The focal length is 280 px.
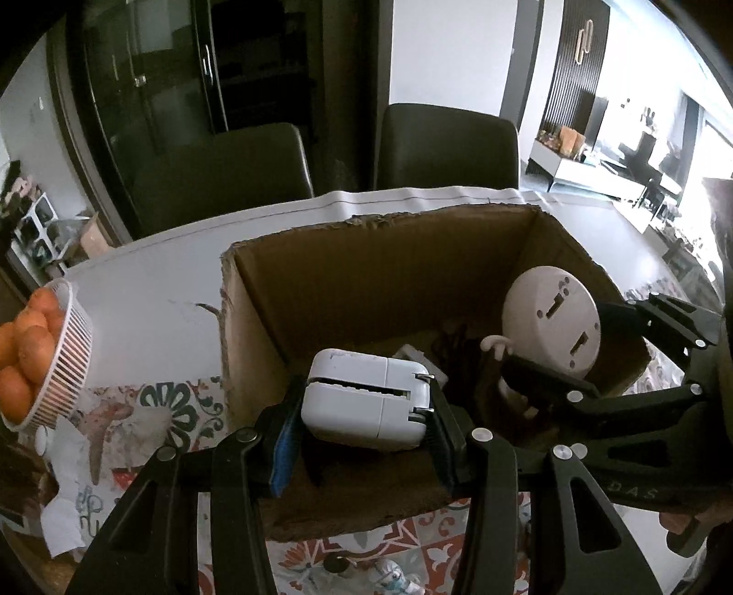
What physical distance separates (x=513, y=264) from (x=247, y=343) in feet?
0.74

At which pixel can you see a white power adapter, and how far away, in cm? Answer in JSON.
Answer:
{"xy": [367, 398], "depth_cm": 8.8}

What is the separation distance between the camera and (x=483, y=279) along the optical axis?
0.24 metres

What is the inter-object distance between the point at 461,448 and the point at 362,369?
42 millimetres

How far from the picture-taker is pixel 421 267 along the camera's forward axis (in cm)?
20.0

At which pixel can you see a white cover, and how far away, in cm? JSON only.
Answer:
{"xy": [151, 283], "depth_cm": 32.8}

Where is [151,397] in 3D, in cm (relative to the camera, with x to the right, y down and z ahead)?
(-23.3, 9.4, 23.4)

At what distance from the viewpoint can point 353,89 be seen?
3.485 feet

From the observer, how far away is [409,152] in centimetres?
57.3

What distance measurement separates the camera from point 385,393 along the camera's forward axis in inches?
3.71

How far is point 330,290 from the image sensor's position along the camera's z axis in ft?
0.64

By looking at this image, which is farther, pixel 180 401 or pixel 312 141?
pixel 312 141

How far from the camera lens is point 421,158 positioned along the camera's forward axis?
58.2 cm

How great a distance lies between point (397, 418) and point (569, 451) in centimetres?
5.8

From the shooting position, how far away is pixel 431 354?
0.26 meters

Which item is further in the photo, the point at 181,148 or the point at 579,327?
the point at 181,148

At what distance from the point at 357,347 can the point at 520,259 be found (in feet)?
0.57

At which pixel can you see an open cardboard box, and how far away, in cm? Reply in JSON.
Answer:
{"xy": [367, 274], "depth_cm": 19.1}

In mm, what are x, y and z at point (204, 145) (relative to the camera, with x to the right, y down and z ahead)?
(-289, -302, 386)

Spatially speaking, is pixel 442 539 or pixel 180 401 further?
pixel 180 401

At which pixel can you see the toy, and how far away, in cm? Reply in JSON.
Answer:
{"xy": [552, 320], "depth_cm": 11.9}
